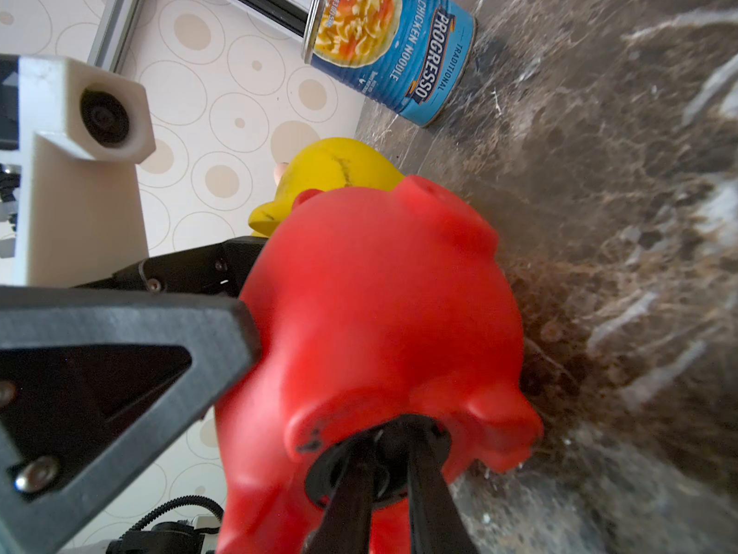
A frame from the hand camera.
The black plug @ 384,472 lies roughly 7 millimeters from the fingertips.
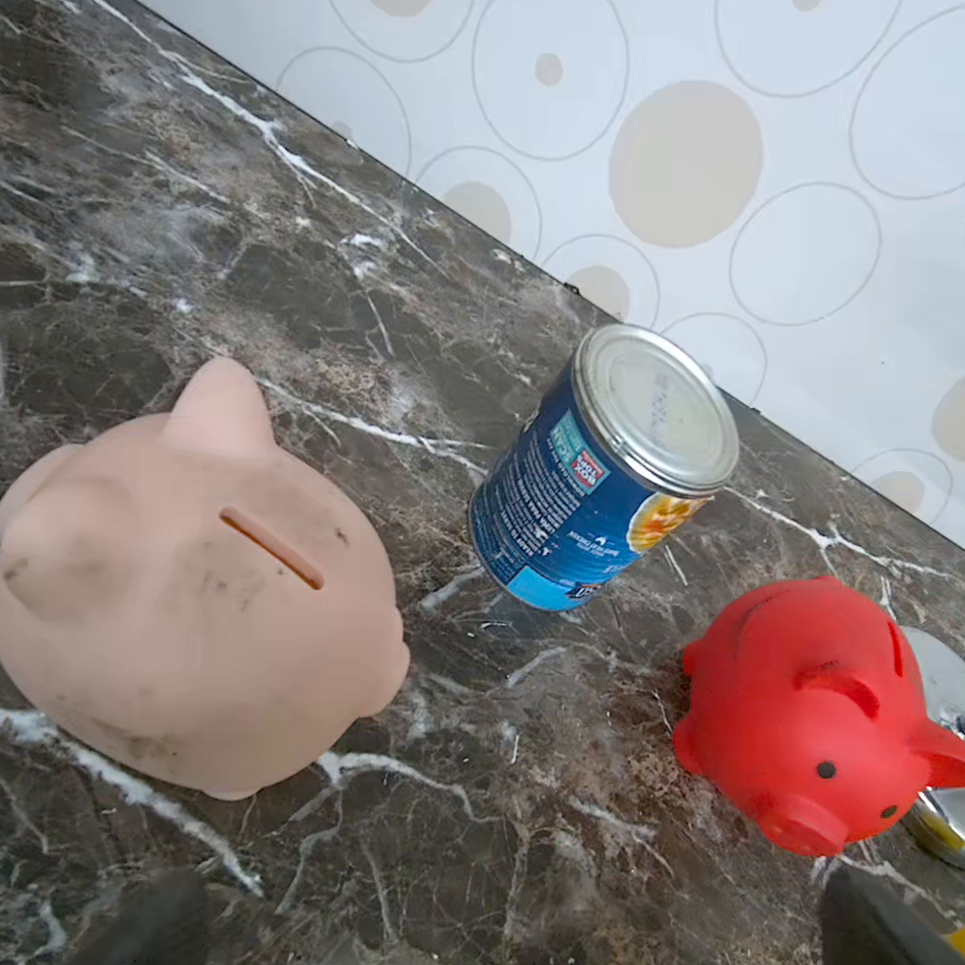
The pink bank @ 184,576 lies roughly 116 millimeters from the fingertips.
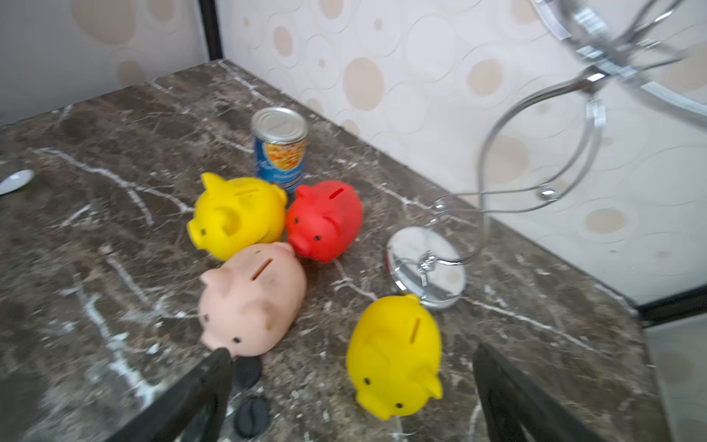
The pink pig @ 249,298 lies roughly 176 millimeters from the fingertips.
